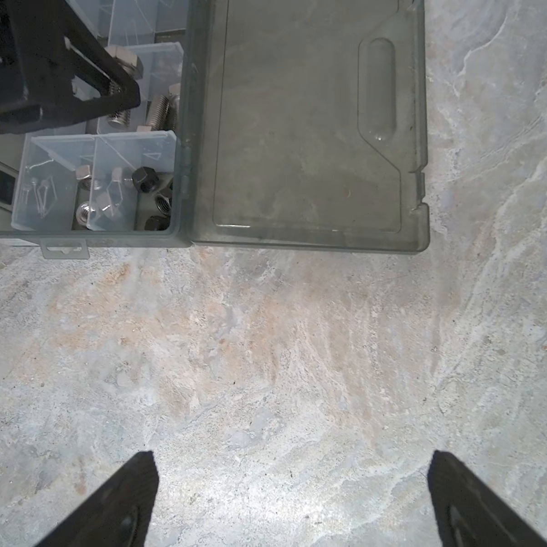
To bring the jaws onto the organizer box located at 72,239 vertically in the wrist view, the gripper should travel 1 cm up.
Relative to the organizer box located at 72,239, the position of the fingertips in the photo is lower.
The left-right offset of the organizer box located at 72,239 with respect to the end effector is 18 cm to the left.
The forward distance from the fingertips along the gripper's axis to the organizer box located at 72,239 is 18 cm.
